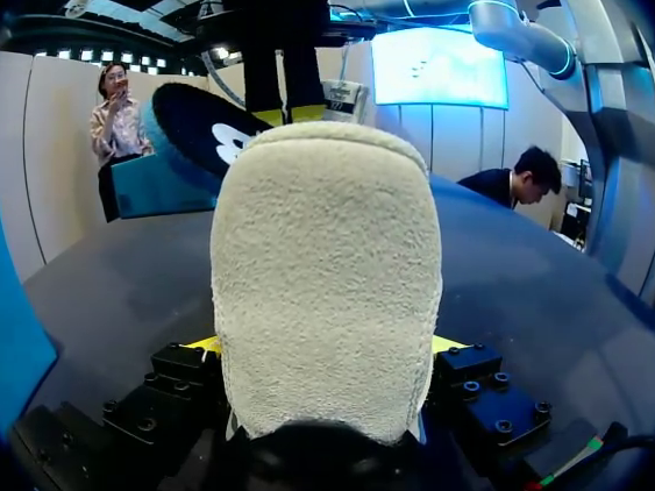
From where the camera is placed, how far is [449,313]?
6.72 inches

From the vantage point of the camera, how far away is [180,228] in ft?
1.222

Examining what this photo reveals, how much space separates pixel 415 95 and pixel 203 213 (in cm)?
171.2

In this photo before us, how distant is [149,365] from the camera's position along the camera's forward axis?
121 mm

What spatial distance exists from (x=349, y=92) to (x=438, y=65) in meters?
1.773

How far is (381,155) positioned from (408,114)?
2331 millimetres

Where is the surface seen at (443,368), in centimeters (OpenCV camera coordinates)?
(3.7, 3.9, 6.5)

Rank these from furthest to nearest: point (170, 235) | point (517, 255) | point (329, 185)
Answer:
1. point (170, 235)
2. point (517, 255)
3. point (329, 185)

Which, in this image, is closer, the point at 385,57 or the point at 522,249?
the point at 522,249

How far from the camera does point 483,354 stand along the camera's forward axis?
2.51 inches

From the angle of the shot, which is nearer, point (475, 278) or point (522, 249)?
point (475, 278)

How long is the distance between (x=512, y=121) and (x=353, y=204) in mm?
2726

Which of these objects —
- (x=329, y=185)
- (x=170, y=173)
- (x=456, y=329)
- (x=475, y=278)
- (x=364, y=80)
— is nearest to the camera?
(x=329, y=185)

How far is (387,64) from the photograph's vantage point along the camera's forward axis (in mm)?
1499

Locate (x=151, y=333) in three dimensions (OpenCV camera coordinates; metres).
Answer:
(-0.139, 0.071, 0.150)

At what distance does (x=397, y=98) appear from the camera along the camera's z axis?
5.191ft

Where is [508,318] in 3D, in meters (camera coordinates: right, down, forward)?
(0.147, 0.060, 0.154)

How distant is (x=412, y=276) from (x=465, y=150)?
2.339m

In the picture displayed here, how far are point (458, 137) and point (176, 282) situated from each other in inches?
91.55

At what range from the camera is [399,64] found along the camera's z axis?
144.1 centimetres

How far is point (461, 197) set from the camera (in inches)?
20.52

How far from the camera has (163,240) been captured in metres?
0.329

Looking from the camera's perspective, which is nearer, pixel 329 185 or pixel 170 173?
pixel 329 185
